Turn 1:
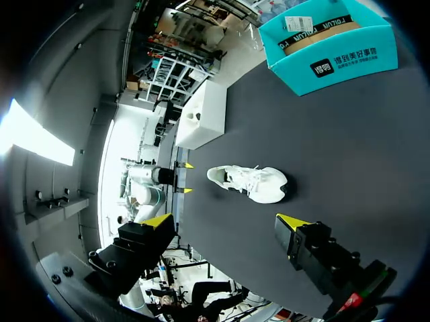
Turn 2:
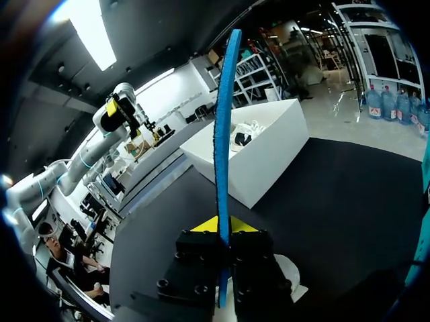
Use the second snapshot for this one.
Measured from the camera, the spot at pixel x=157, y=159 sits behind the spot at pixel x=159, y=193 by 2.4 feet.
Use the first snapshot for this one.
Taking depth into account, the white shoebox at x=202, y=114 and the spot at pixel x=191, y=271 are 10.7 feet apart.
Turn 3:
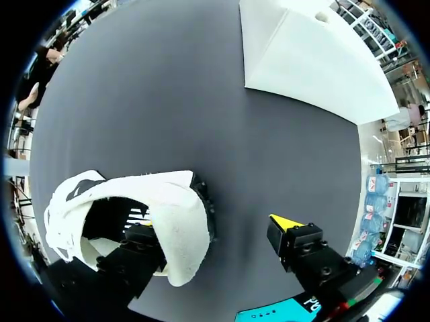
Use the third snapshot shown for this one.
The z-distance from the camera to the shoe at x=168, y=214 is 0.2 feet.
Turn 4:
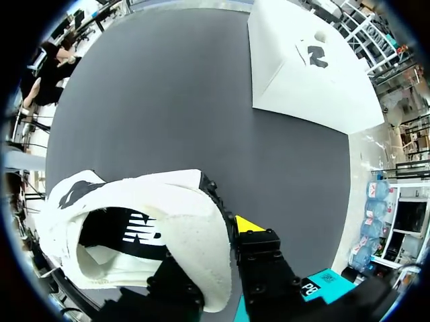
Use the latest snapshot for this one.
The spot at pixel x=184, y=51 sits 0.8 feet from the camera.
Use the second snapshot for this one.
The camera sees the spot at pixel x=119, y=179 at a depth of 11.1 feet.
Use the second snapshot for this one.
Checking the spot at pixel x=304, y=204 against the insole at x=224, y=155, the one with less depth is the insole at x=224, y=155.
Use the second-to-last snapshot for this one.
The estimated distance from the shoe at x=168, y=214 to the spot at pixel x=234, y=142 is 0.4 feet.
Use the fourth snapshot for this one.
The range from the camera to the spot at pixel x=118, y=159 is 0.7 feet.
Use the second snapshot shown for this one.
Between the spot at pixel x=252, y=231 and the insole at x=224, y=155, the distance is 0.2 feet.
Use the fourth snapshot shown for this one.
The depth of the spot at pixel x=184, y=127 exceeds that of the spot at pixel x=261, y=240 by 0.5 feet.
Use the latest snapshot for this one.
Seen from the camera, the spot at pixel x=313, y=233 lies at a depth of 0.8 feet.
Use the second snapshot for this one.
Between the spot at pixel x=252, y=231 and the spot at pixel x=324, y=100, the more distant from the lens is the spot at pixel x=324, y=100.
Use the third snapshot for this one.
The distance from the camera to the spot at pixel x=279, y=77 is 0.5 feet.
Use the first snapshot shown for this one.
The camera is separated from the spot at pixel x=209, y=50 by 10.9 feet.
